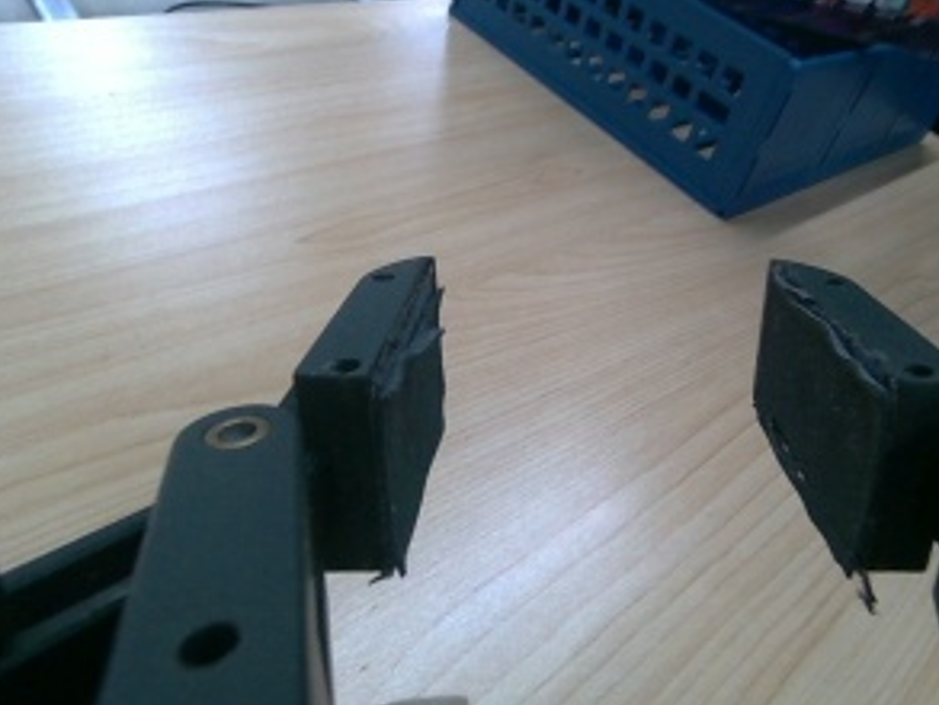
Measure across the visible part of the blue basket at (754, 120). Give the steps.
Real span ≈ 31.9 cm
Opposite edges: (471, 27), (920, 135)
Span in pixels = √((920 - 471)² + (135 - 27)²) = 462 px
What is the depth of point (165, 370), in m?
0.23
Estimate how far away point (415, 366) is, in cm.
9.0
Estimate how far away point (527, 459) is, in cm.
23.4
